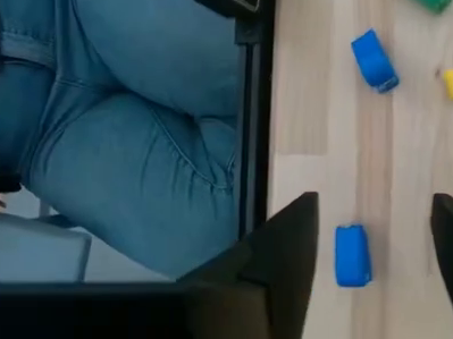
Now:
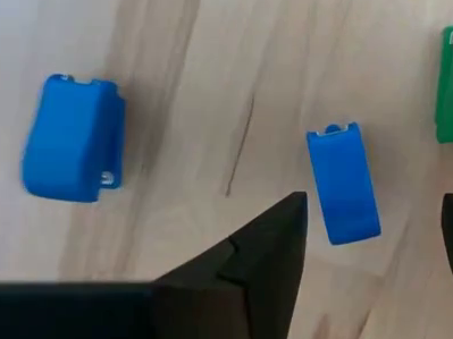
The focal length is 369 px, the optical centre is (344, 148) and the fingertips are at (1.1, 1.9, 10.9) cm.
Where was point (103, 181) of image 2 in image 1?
[365, 279]
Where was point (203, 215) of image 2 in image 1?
[418, 288]
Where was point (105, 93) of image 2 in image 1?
[359, 231]
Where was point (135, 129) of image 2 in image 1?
[375, 246]
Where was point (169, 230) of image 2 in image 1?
[402, 301]
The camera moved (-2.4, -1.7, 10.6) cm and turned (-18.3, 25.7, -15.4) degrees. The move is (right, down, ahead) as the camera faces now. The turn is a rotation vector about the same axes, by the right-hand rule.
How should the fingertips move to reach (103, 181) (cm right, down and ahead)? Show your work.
In image 1: (365, 279)
Lens distortion: small
Corrected for the turn = (365, 279) rotated by (18.3, -25.7, 15.4) degrees = (174, 139)
Parallax in x = 174 - 103 = 71 px
Pixels from centre = 174 - 344 = -170 px
Depth = (focal length × move right - pixels from centre × move ahead) / parallax = (369 × (-2.4) - (-170) × 10.6) / 71 = (-885.6 - (-1802)) / 71 = 916.4 / 71 = 12.9 cm
Right of the camera = (x - centre x) × depth / focal length = (103 - 344) × 12.9 / 369 = -8.4 cm
Down from the camera = (y - centre y) × depth / focal length = (181 - 148) × 12.9 / 369 = 1.2 cm
From the fingertips = (right, down, depth) - fingertips = (-8.4, 1.2, 12.9) - (1.1, 1.9, 10.9) = (-9.5, -0.7, 2.0) cm
Would the fingertips close on that exact spot? no
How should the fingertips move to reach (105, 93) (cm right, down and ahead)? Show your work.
In image 1: (359, 231)
Lens distortion: small
Corrected for the turn = (359, 231) rotated by (18.3, -25.7, 15.4) degrees = (178, 90)
Parallax in x = 178 - 105 = 73 px
Pixels from centre = 178 - 344 = -166 px
Depth = (focal length × move right - pixels from centre × move ahead) / parallax = (369 × (-2.4) - (-166) × 10.6) / 73 = (-885.6 - (-1759.6)) / 73 = 874 / 73 = 12.0 cm
Right of the camera = (x - centre x) × depth / focal length = (105 - 344) × 12.0 / 369 = -7.8 cm
Down from the camera = (y - centre y) × depth / focal length = (93 - 148) × 12.0 / 369 = -1.8 cm
From the fingertips = (right, down, depth) - fingertips = (-7.8, -1.8, 12.0) - (1.1, 1.9, 10.9) = (-8.9, -3.7, 1.1) cm
Would the fingertips close on that exact spot? no
